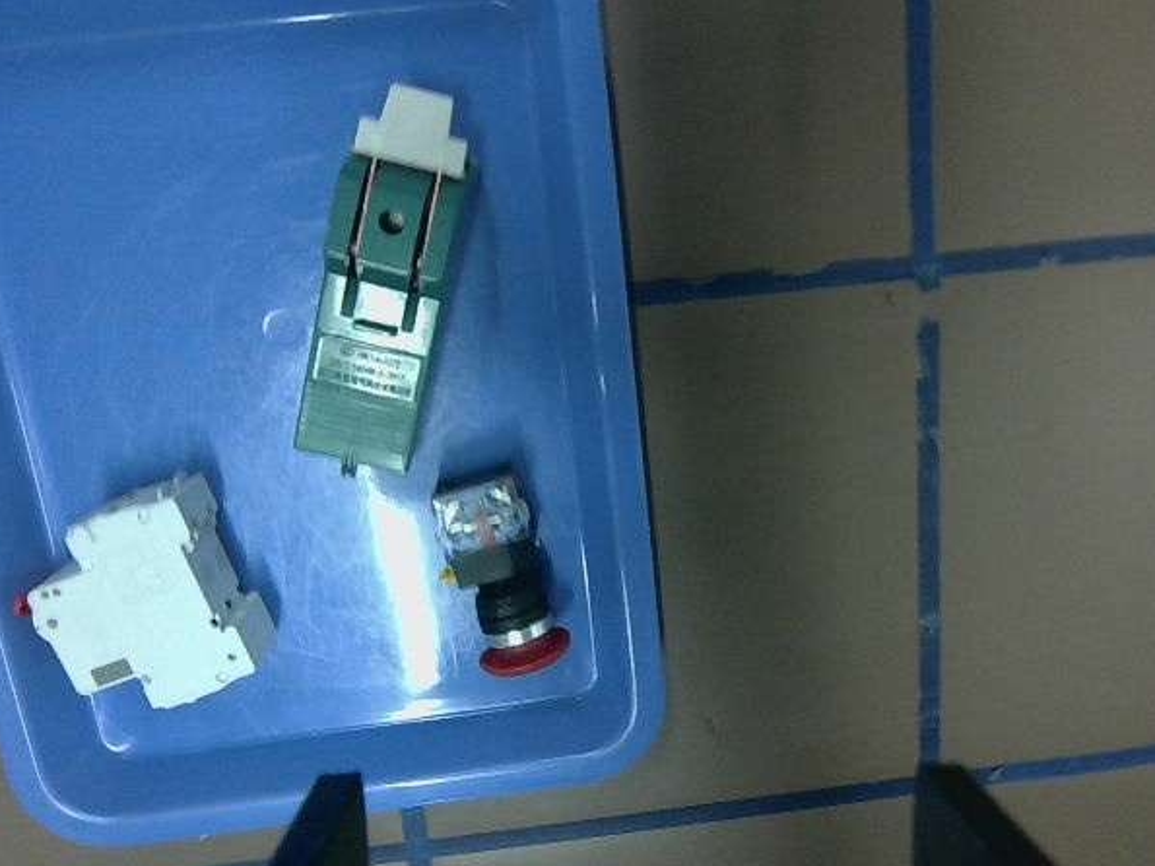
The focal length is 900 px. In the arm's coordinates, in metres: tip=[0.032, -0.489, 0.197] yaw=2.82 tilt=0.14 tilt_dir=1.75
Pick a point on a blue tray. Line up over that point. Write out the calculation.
Blue tray: pixel (140, 152)
Where the gripper would land: (557, 490)
Error right in the image ~ -0.148 m
Error up in the image ~ 0.130 m
Image right, in the arm's axes = (cos(yaw), sin(yaw)) = (cos(2.82), sin(2.82)) = (-0.949, 0.316)
Image up, in the arm's axes = (-sin(yaw), cos(yaw)) = (-0.316, -0.949)
Move = error right * image right + error up * image up = -0.148 * (-0.949, 0.316) + 0.130 * (-0.316, -0.949) = (0.099, -0.170) m
Goal = tip + move = (0.032, -0.489) + (0.099, -0.170) = (0.131, -0.659) m
Length of the move = sqrt(0.099**2 + (-0.170)**2) = 0.197 m
Already lined up (within 0.02 m)? 0.197 >= 0.02, so no
